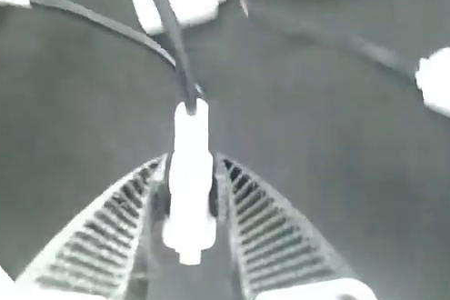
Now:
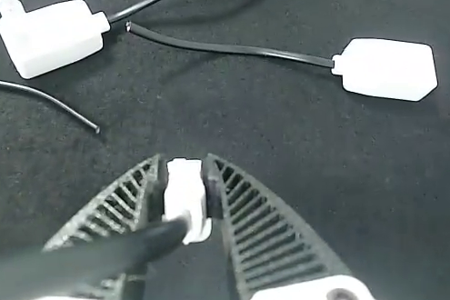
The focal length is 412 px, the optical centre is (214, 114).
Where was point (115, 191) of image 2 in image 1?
on the gripper
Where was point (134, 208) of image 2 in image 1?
on the gripper
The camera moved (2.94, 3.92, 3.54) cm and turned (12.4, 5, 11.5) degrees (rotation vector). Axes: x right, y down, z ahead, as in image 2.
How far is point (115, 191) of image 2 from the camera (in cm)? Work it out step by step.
Match in image 1: it moves with the camera, so can't triangulate
Depth by eye ≈ 11.2 cm
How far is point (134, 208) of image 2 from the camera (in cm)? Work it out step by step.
Match in image 1: it moves with the camera, so can't triangulate
Depth by eye ≈ 10.6 cm
